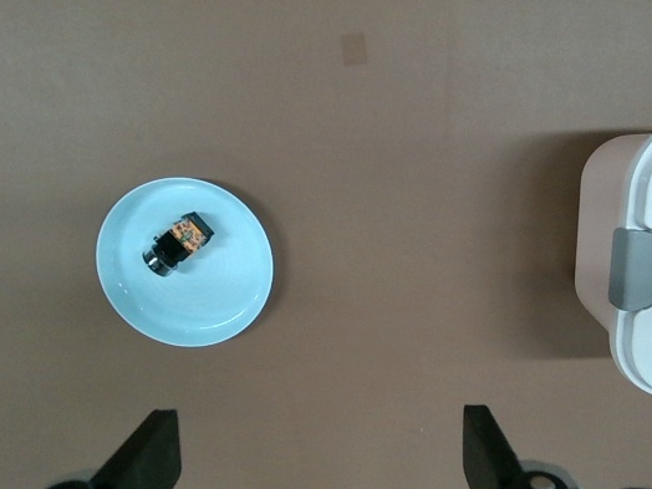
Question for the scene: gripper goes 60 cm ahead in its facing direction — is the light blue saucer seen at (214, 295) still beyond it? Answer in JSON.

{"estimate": false}

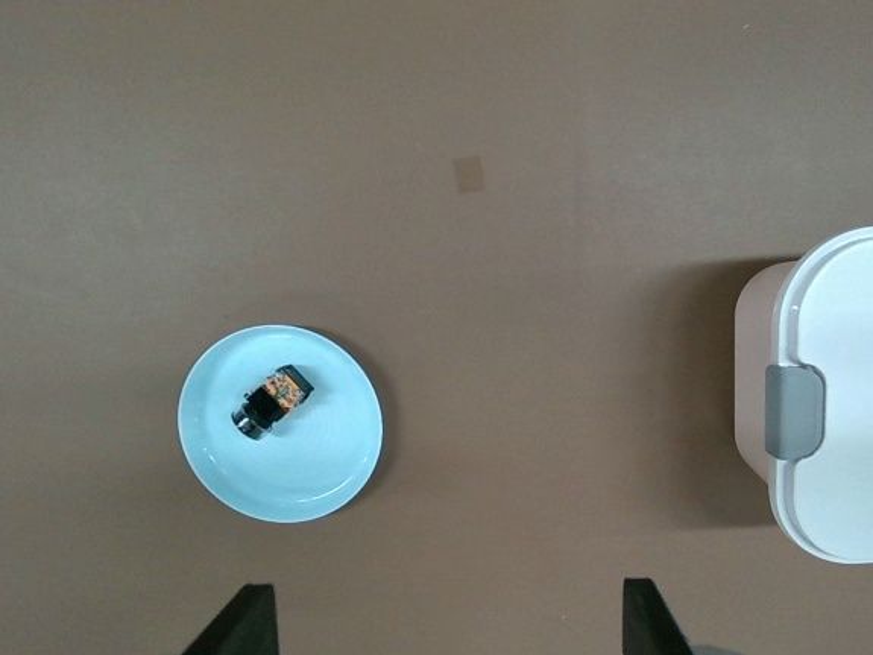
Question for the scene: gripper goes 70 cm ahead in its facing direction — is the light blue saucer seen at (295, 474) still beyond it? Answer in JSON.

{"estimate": false}

